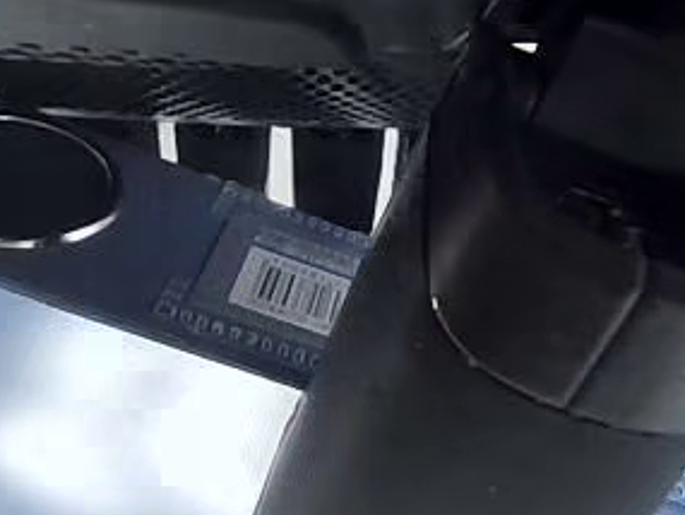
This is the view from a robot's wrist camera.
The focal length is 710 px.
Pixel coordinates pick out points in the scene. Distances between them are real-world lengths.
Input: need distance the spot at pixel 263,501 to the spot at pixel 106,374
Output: 1.4 inches
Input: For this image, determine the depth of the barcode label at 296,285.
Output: 4.0 inches
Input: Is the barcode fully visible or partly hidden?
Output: Partly hidden
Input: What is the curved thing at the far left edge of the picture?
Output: A dark round shape with a shiny rim
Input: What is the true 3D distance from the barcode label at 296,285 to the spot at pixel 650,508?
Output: 2.1 inches
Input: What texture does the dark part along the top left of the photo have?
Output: It has a pattern of small holes, like a mesh.
